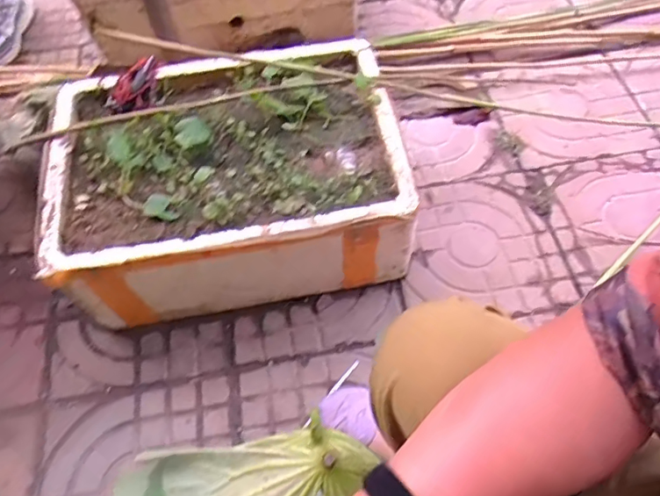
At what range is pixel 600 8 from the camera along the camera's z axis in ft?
5.198

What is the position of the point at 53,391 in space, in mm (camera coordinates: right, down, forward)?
(-467, 242, 894)

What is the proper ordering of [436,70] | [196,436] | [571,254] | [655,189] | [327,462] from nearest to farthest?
[327,462], [196,436], [571,254], [655,189], [436,70]

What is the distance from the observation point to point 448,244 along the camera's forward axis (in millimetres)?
1024

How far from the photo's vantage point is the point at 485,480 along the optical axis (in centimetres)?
29.9

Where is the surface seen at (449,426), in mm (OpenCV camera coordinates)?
(72, 107, 311)

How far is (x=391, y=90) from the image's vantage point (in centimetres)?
126.9

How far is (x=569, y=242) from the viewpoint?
1.021 metres

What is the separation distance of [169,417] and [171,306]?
180mm

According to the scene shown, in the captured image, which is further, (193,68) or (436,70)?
(436,70)

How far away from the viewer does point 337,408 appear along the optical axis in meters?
0.805

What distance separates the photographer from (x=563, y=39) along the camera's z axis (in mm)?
1456

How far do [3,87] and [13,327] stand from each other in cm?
65.8

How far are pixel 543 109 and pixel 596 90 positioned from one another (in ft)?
0.586

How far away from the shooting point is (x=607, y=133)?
118.4cm

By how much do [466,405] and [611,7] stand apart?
1.707 metres

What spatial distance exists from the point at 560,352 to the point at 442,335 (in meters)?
0.099

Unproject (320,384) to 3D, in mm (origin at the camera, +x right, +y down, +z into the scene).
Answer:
(-15, 228, 874)

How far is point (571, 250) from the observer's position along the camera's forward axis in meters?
1.014

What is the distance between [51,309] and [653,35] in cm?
167.4

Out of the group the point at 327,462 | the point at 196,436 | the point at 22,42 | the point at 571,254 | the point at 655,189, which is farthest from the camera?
the point at 22,42

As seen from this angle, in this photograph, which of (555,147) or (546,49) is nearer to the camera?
(555,147)

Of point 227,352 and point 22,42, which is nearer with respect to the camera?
point 227,352
